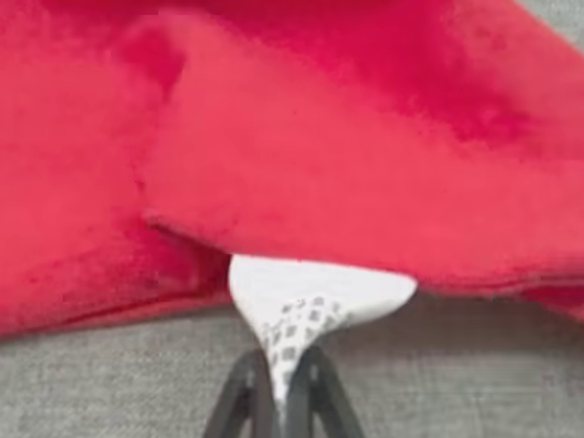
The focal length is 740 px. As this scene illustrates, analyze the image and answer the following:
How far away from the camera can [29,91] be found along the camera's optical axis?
14.8 centimetres

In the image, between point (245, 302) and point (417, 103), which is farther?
point (417, 103)

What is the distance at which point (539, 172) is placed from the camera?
0.399 feet

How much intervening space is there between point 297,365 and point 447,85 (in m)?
0.062

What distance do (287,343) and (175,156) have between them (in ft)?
0.130

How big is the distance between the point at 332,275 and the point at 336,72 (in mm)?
51

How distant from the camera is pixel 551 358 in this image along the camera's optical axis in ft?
0.398

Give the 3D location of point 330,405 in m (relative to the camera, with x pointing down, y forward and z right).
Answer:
(0.023, 0.087, 0.005)

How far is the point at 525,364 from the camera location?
0.120 metres

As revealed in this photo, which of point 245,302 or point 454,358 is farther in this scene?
point 454,358

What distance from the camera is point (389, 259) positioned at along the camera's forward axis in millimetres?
105

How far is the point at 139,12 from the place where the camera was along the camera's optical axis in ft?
0.507

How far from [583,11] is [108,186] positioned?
13.0cm

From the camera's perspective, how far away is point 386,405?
114 mm

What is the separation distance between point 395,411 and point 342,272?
2.6cm

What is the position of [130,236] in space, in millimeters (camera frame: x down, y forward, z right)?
(3, 123, -27)

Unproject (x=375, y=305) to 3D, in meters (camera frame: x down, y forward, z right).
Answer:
(0.012, 0.099, 0.011)

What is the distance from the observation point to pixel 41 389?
11.3 cm

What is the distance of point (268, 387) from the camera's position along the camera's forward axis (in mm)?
89

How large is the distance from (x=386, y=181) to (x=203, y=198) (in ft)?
0.096
